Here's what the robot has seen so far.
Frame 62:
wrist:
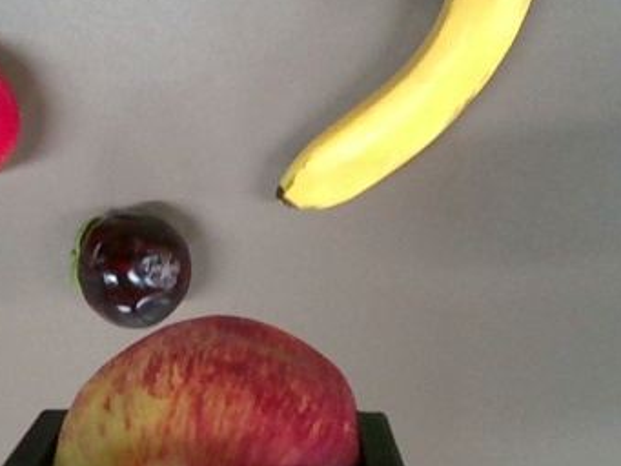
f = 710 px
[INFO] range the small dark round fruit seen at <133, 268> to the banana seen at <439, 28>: 19 cm
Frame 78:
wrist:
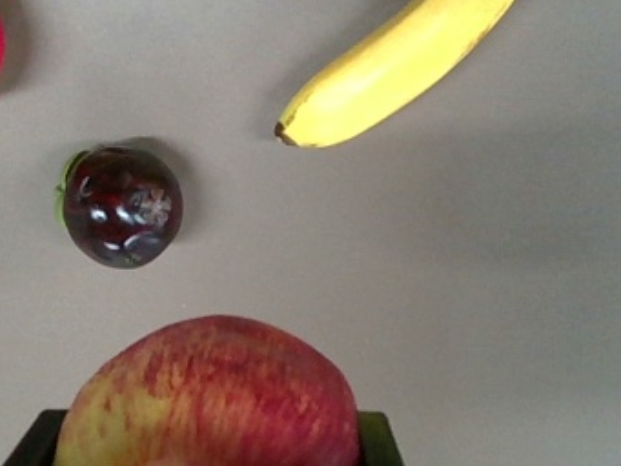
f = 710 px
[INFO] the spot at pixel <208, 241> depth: 39 cm
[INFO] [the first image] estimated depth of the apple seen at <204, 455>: 12 cm
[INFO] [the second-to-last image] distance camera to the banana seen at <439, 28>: 33 cm
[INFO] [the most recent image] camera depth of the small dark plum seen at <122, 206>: 33 cm
